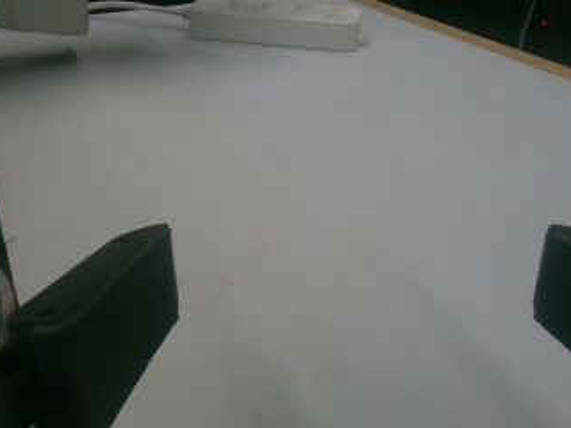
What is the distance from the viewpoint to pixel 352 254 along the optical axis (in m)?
0.21

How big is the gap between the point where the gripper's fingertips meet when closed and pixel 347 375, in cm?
8.2

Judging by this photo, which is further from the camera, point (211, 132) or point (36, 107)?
point (36, 107)

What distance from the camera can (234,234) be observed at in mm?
226

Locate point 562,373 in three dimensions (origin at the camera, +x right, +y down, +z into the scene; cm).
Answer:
(12.2, 7.0, 16.1)

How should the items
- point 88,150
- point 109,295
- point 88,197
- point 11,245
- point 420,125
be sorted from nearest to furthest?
point 109,295 → point 11,245 → point 88,197 → point 88,150 → point 420,125

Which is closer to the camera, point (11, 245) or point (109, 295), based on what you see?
point (109, 295)

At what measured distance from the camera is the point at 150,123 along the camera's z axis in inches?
12.55

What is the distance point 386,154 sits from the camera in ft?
0.95

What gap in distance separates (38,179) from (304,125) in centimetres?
19.2

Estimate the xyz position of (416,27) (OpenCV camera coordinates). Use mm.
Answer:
(182, -258, 522)

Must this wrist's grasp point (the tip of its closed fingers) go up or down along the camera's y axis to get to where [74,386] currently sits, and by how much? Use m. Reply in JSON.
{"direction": "down", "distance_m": 0.020}

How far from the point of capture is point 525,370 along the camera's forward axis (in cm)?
16.3

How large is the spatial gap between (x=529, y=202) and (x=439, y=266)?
0.10 meters

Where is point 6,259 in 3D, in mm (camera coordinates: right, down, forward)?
(-152, 25, 222)

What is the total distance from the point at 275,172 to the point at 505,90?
0.880 feet

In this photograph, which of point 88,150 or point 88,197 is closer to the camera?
point 88,197

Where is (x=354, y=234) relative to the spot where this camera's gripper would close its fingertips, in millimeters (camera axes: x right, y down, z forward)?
(24, 6, 114)

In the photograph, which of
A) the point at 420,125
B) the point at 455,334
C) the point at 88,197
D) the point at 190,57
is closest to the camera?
the point at 455,334

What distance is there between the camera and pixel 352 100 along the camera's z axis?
0.35m

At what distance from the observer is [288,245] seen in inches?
8.65

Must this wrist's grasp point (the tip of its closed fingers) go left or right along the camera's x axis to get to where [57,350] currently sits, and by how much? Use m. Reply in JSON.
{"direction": "left", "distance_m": 0.049}

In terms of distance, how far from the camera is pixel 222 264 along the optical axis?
0.688 ft

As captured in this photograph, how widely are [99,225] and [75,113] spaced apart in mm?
148

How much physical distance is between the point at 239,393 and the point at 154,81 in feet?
1.04

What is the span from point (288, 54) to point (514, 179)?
0.919 feet

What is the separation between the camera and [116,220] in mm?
235
